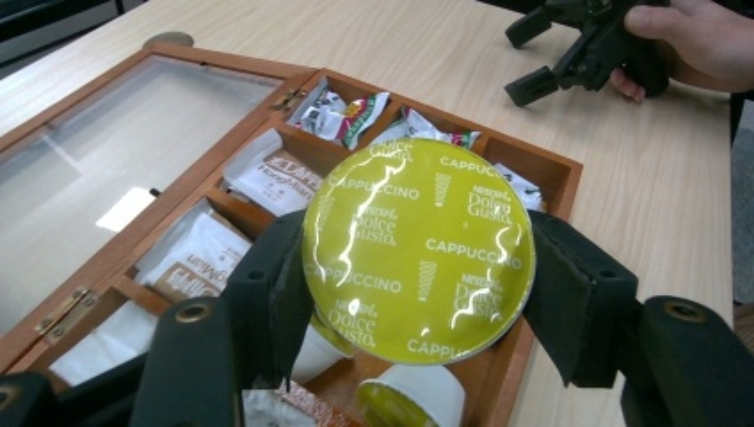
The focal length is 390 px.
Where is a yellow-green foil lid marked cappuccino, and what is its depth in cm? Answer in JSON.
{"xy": [420, 244], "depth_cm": 8.4}
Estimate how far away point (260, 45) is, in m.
0.394
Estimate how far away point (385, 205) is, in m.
0.086
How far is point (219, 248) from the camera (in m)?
0.212
